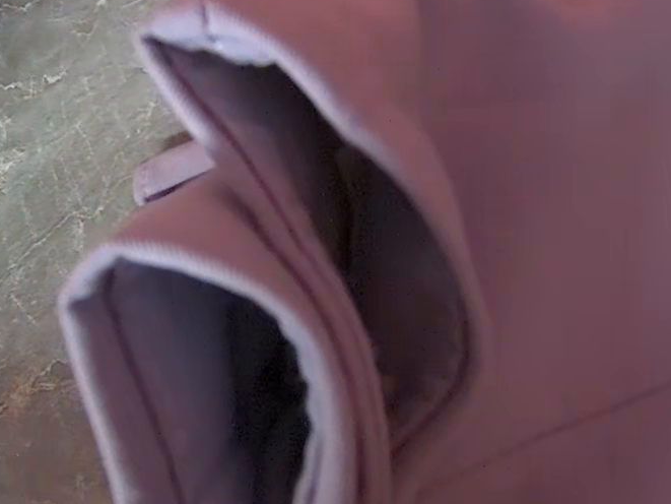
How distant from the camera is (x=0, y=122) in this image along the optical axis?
336 millimetres

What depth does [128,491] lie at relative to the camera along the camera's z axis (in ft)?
0.253

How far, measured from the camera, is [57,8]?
32.1 cm

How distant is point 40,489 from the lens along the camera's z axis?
313 millimetres
